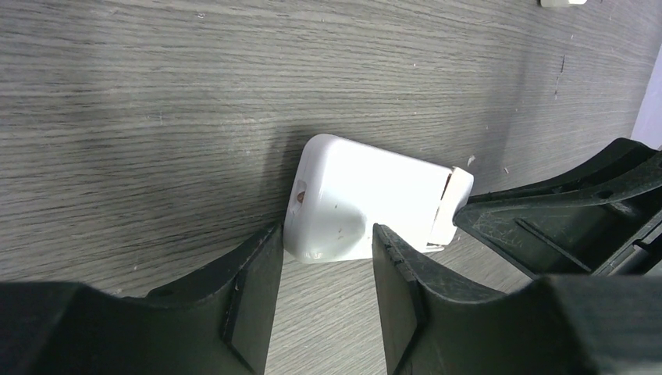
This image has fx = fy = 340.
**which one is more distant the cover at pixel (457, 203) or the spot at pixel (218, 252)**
cover at pixel (457, 203)

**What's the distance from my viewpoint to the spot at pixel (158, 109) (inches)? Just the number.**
4.3

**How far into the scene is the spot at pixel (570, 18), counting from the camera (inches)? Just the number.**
11.3

